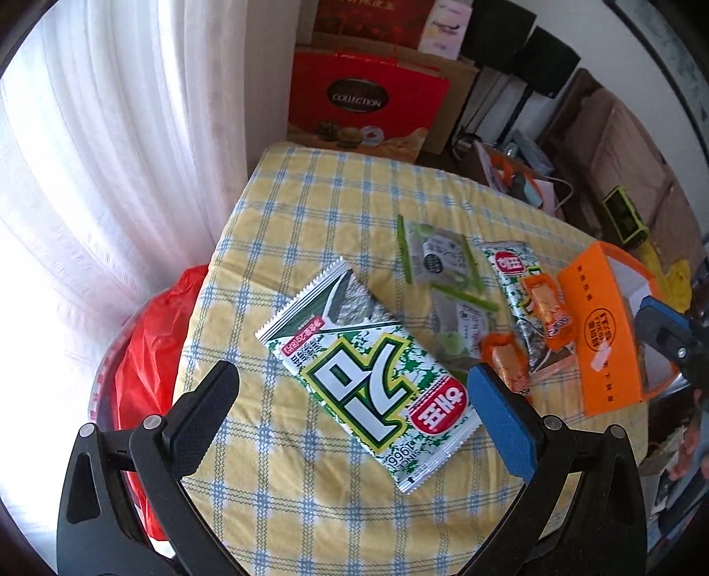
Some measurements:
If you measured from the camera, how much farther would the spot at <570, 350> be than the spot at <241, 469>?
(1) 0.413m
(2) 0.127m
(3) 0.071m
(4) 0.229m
(3) 0.071m
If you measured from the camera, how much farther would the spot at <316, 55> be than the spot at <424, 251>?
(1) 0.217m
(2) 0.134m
(2) 0.134m
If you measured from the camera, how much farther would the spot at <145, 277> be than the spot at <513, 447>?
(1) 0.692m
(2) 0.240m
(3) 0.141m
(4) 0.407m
(2) 0.240m
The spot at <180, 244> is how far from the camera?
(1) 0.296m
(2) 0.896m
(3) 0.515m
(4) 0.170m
(1) 0.296m
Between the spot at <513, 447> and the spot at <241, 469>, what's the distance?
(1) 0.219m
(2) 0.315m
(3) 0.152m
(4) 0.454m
(3) 0.152m
